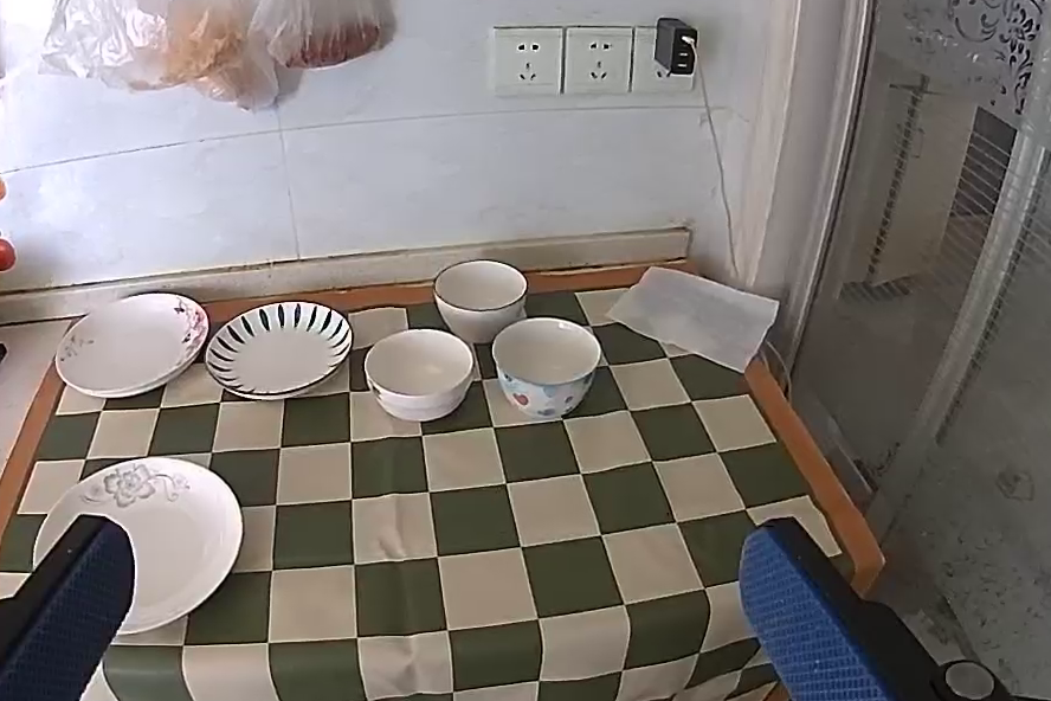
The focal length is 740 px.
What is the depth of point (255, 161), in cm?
89.0
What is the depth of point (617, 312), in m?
0.915
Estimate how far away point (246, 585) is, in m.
0.602
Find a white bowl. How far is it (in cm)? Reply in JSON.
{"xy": [418, 360], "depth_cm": 82.6}
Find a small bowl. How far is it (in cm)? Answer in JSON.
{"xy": [543, 360], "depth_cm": 82.0}
